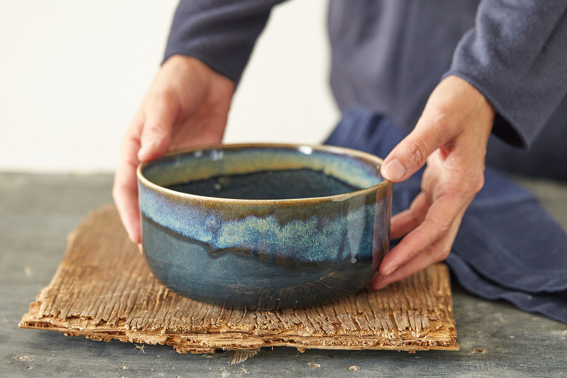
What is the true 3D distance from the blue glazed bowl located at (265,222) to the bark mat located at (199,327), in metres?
0.093 m.
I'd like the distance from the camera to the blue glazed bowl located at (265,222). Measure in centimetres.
56.2 cm.
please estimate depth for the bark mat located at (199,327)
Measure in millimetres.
588 mm.
